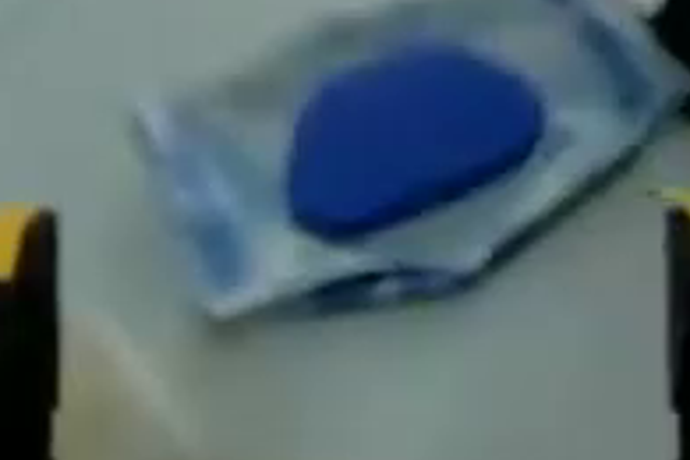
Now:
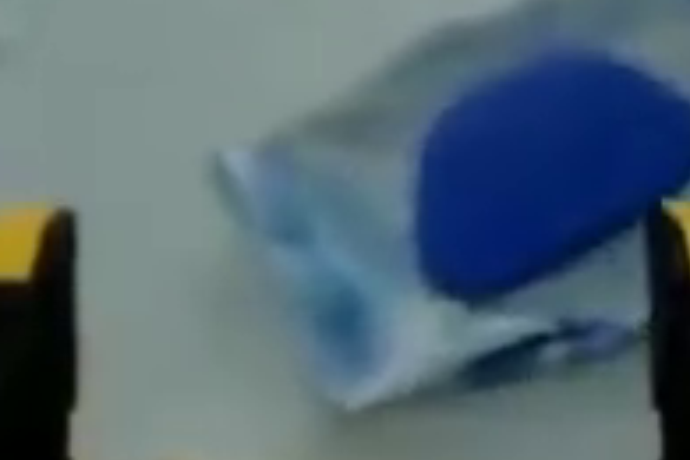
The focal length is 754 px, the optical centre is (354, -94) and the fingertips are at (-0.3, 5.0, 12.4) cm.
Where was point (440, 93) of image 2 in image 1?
[322, 71]
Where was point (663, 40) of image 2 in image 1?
[518, 37]
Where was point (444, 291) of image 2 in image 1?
[306, 230]
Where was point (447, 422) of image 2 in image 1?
[298, 338]
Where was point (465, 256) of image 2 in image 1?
[326, 203]
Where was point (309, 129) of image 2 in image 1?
[211, 94]
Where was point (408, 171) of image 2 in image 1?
[287, 132]
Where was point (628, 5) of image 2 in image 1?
[489, 7]
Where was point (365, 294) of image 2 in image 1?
[238, 226]
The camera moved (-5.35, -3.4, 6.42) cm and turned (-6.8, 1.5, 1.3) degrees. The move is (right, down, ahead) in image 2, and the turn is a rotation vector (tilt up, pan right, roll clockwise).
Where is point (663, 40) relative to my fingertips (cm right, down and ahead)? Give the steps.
Same point in image 1: (518, 37)
Lens distortion: too large to triangulate
Estimated depth ≈ 26.9 cm
Right of the camera ≈ 11.9 cm
Down from the camera ≈ 5.1 cm
From the fingertips = (right, down, depth) - fingertips = (11.9, 5.1, 26.9) - (-0.3, 5.0, 12.4) = (12.2, 0.1, 14.5) cm
If I closed now, would that point be between the fingertips? no
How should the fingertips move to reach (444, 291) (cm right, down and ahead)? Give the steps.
Same point in image 1: (306, 230)
Lens distortion: too large to triangulate
Estimated depth ≈ 22.2 cm
Right of the camera ≈ 2.9 cm
Down from the camera ≈ 12.6 cm
From the fingertips = (right, down, depth) - fingertips = (2.9, 12.6, 22.2) - (-0.3, 5.0, 12.4) = (3.2, 7.6, 9.8) cm
If I closed now, would that point be between the fingertips? no
